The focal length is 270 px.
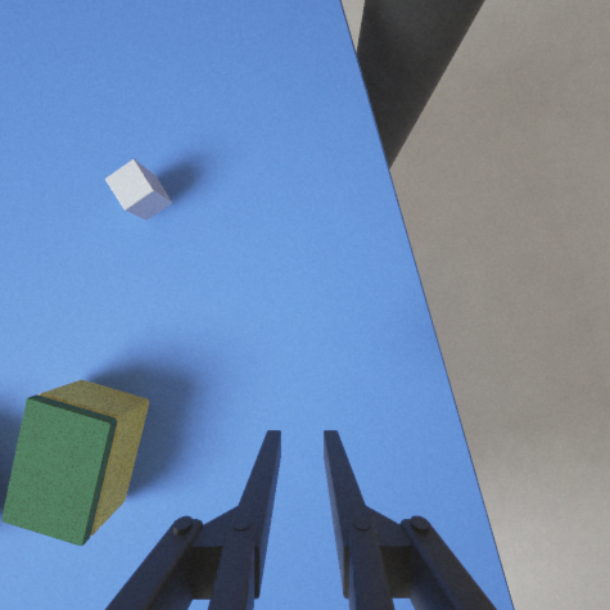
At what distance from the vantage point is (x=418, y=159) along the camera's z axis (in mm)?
969

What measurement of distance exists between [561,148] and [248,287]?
4.249 feet

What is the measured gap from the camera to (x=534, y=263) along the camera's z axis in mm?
957

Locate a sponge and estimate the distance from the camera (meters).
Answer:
(73, 460), 0.161 meters

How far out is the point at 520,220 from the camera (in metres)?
0.958

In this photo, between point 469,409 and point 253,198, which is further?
point 469,409

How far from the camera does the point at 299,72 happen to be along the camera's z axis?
19.3 cm

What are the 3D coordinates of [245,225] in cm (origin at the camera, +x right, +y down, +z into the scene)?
(-4.3, -5.5, 19.5)

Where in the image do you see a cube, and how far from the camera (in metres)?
(139, 190), 0.174 metres

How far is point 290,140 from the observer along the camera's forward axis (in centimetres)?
19.4

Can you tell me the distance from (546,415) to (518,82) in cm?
116.8

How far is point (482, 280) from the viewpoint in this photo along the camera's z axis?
3.163ft

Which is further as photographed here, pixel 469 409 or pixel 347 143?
pixel 469 409

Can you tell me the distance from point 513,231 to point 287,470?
44.45 inches

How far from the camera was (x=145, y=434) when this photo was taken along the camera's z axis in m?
0.200

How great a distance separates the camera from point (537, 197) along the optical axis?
3.136 feet

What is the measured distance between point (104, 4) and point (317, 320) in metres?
0.264

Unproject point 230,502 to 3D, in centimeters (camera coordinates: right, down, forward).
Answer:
(-5.9, 15.5, 19.8)
